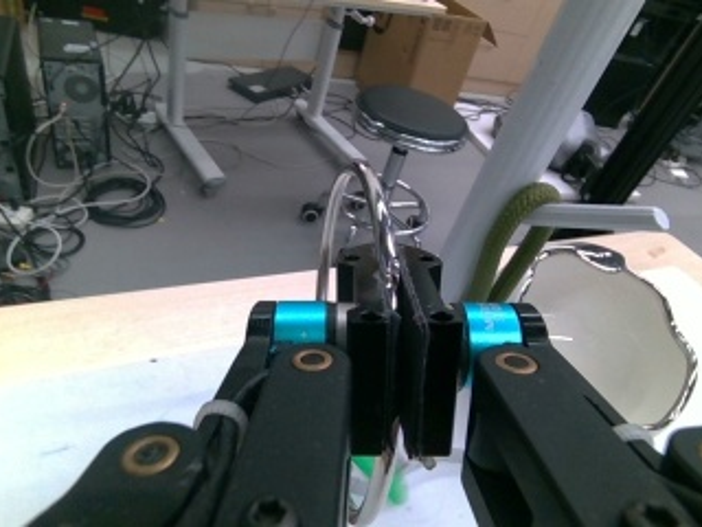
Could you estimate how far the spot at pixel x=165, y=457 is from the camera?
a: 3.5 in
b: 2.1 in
b
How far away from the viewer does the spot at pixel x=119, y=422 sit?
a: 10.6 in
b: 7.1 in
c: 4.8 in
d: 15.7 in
a
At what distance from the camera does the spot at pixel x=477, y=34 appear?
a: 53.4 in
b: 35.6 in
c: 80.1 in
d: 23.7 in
c
